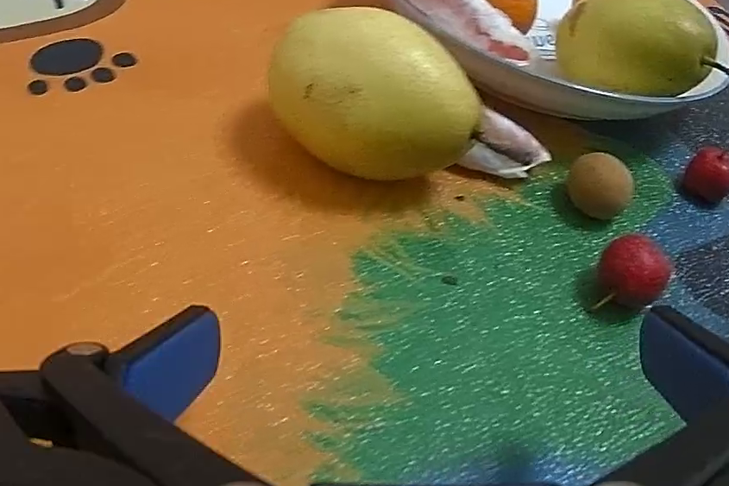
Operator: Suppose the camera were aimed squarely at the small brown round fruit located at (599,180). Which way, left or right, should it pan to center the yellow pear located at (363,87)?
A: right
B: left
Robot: B
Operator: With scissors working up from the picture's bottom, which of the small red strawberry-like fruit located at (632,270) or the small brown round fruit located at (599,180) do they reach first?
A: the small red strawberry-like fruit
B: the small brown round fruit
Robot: A
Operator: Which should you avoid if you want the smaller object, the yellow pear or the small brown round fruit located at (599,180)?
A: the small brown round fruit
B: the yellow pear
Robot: B
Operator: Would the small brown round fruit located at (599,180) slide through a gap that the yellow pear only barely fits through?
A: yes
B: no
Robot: A
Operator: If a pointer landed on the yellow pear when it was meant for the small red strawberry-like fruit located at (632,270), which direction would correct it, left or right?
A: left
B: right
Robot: B
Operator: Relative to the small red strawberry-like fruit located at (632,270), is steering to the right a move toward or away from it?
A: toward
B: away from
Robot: A
